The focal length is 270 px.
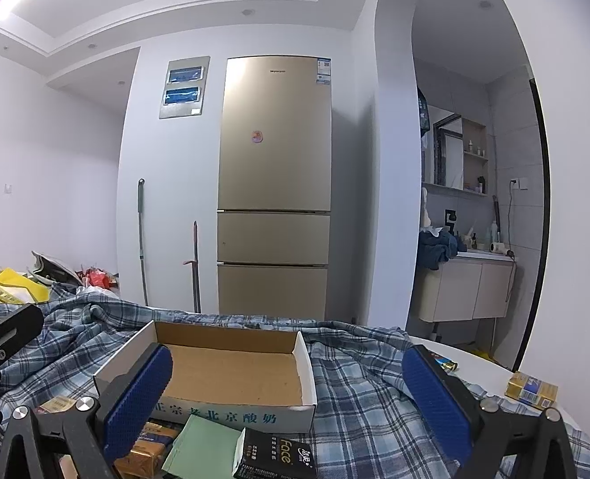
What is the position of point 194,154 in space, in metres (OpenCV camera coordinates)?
(-0.671, -0.590, 1.704)

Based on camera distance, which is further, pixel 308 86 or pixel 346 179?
pixel 346 179

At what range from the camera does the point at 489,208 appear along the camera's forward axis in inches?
69.14

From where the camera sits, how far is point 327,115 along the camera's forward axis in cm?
122.0

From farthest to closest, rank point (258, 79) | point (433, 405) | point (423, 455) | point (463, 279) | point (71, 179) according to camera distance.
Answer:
point (71, 179), point (463, 279), point (258, 79), point (423, 455), point (433, 405)

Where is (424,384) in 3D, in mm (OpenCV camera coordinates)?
(47, 51, 80)

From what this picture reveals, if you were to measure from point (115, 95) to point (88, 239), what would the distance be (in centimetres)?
179.5

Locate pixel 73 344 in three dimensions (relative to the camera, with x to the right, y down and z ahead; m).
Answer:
(-0.356, 0.159, 0.306)

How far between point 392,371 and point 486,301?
1547 millimetres

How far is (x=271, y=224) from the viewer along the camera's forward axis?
1.25 m

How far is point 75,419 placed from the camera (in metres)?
0.04

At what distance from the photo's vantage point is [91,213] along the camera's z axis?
267.7 centimetres

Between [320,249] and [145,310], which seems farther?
[320,249]

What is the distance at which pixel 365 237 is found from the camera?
1.53 meters

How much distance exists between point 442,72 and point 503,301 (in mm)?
1797

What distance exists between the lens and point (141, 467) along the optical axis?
115 mm

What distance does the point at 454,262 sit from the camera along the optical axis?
1333 millimetres

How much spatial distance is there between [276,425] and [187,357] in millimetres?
199

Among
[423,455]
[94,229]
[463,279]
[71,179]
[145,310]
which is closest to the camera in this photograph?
[423,455]

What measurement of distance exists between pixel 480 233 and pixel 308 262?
1466 millimetres

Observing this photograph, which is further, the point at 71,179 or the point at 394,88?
the point at 71,179

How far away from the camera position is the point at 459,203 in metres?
1.74

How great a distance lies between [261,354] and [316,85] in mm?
1256
